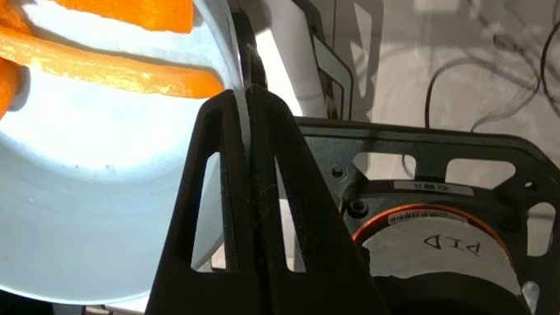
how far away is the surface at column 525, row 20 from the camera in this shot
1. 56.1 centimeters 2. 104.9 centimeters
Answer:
2
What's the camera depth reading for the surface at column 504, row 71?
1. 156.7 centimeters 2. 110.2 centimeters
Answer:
2
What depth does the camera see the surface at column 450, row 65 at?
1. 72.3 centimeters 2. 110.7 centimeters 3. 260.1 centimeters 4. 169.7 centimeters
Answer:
2
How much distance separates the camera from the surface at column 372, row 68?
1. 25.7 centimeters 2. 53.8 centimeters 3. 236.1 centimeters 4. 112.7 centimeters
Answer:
4
